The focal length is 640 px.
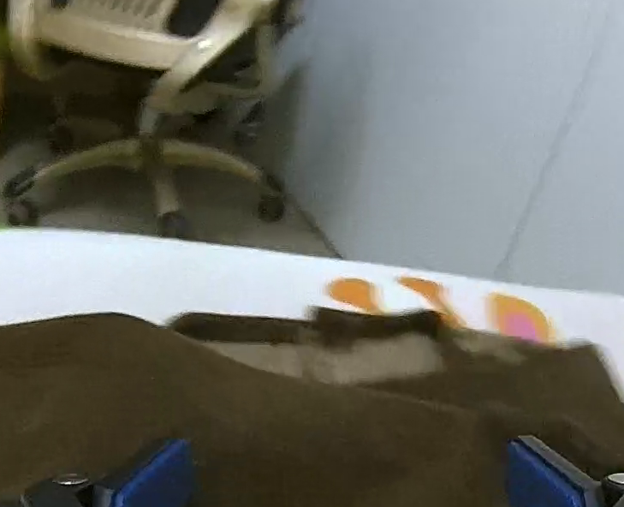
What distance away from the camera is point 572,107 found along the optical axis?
2.762 feet

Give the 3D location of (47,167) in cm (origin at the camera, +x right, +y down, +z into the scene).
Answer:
(-53.8, -17.9, 122.4)

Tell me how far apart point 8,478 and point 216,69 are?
95.3cm

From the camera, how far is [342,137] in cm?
134.4

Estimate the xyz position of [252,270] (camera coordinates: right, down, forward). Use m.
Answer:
(-0.029, 0.008, 0.311)

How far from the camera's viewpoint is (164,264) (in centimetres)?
29.7

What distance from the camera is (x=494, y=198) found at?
0.989 m

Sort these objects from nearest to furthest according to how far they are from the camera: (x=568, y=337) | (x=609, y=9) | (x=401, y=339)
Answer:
(x=401, y=339), (x=568, y=337), (x=609, y=9)

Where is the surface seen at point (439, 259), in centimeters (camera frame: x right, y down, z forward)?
(22.3, 0.9, 111.2)

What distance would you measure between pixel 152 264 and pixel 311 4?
4.144ft

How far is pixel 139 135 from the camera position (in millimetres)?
1310

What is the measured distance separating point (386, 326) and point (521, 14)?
788 mm

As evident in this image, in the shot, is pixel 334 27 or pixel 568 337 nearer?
pixel 568 337

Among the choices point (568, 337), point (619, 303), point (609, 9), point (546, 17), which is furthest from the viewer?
point (546, 17)

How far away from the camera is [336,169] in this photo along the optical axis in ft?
4.494

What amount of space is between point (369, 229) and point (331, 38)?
0.431 metres

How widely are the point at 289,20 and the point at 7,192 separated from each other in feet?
2.216

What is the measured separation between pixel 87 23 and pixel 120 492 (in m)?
1.008

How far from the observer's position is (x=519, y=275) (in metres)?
0.956

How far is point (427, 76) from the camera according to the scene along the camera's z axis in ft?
3.622

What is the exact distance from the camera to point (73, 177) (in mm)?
1381

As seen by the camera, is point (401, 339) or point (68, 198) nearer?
point (401, 339)

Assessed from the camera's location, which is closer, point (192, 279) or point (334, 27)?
point (192, 279)
